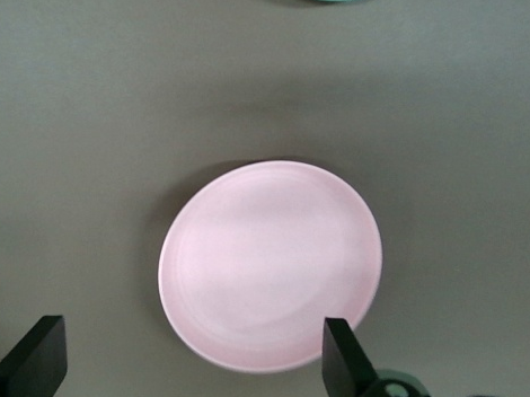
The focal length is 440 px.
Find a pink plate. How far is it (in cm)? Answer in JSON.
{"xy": [271, 252], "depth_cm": 40.0}
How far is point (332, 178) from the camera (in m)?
0.38
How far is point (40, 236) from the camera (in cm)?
37.3
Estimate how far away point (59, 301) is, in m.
0.39
